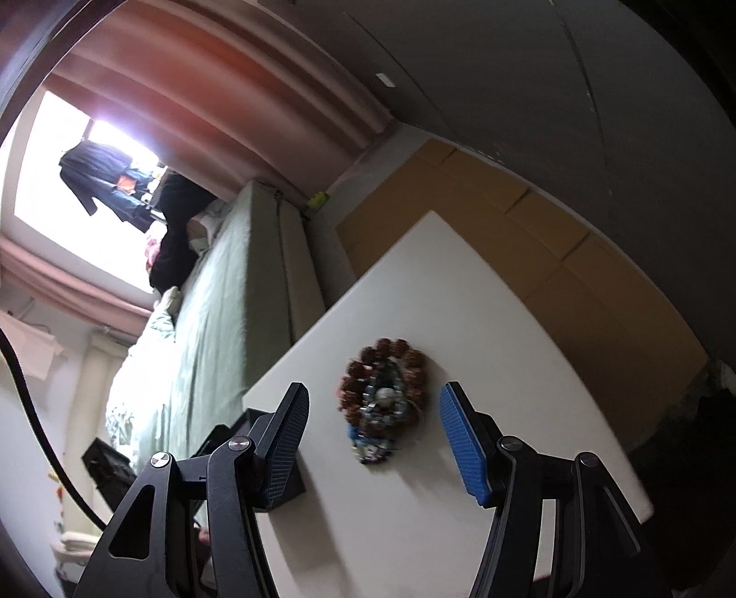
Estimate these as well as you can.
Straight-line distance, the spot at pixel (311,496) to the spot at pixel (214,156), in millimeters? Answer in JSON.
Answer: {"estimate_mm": 1603}
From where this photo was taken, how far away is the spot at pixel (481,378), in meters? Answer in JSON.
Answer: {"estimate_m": 0.205}
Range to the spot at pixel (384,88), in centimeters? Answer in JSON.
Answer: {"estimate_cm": 100.1}
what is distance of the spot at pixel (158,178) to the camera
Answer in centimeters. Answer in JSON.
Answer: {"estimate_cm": 129.6}
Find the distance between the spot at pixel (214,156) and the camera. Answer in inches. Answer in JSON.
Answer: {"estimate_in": 46.2}
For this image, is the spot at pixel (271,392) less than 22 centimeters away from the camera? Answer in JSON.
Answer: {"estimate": false}
